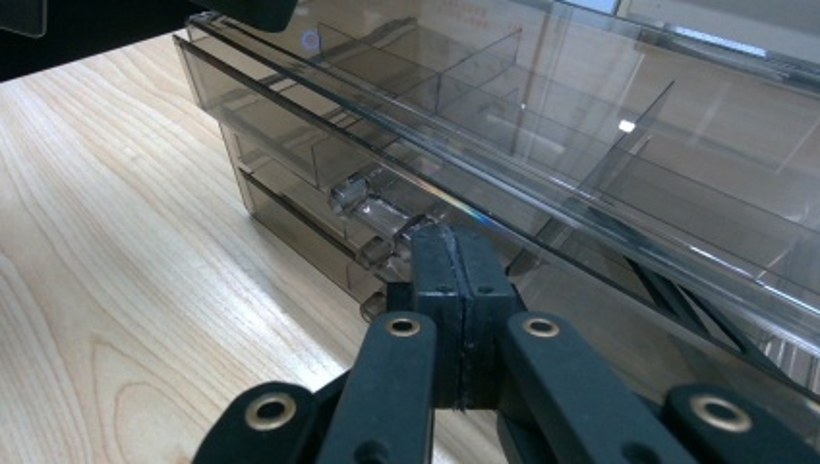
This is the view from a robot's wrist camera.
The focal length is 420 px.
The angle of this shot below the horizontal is 48°.
